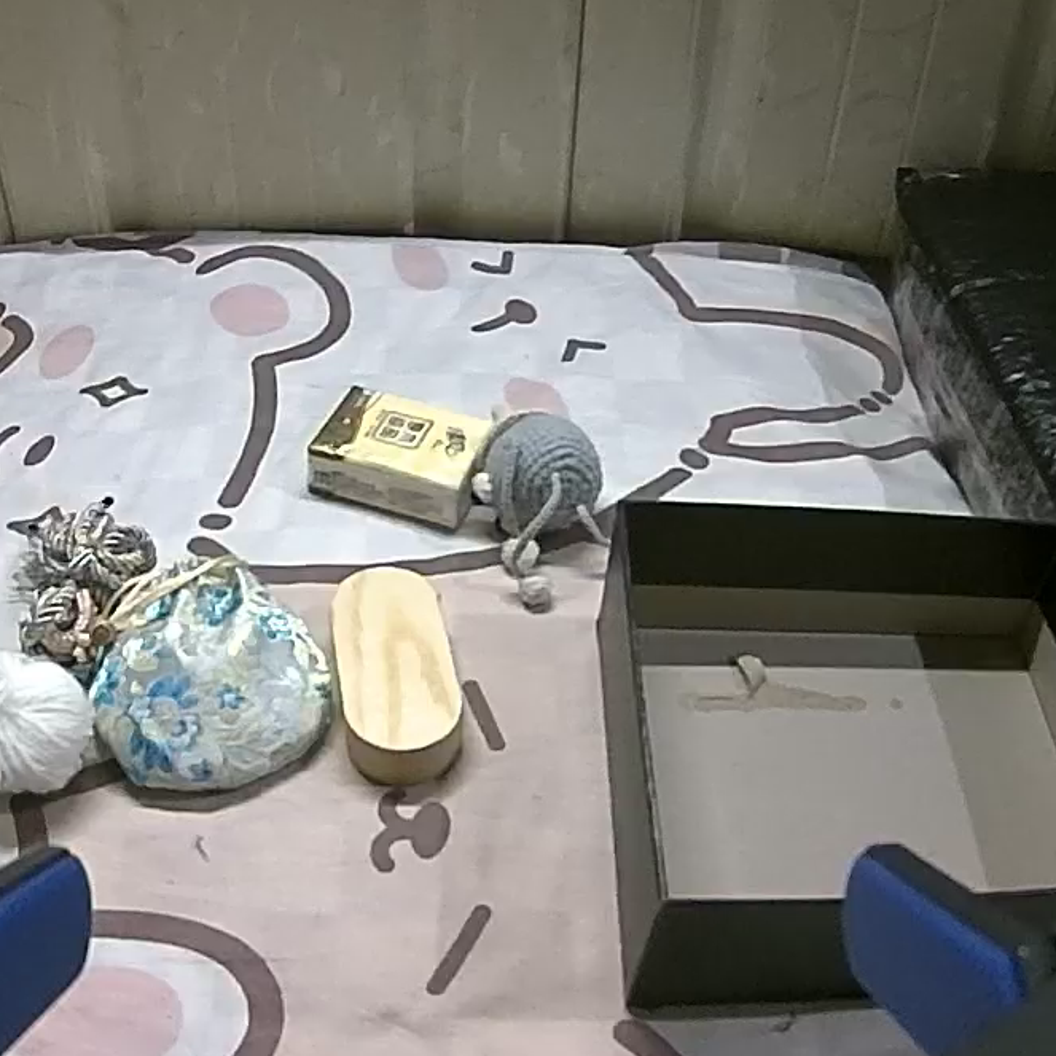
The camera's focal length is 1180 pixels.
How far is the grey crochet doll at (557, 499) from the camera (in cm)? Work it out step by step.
Actual span: about 4.5 cm
Edges: (497, 525), (601, 482)
Apparent span = sqrt((601 - 497)^2 + (525 - 482)^2) = 113 px
Depth = focal length * actual span / apparent span = 1180 * 4.5 / 113 = 47.0 cm
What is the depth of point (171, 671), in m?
0.384
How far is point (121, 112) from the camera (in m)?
0.597
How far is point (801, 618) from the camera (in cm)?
44.1
